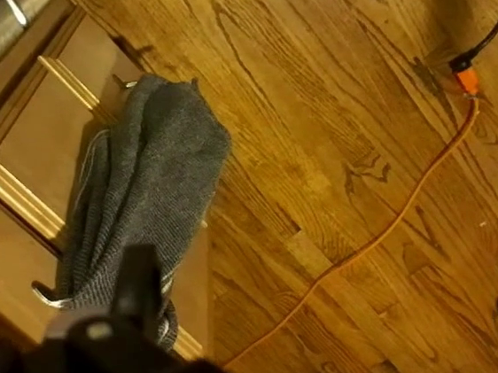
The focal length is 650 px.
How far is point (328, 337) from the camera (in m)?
1.546
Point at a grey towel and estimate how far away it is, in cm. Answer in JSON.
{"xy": [153, 159], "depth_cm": 67.6}
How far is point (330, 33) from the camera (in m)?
1.201
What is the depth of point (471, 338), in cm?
156.0
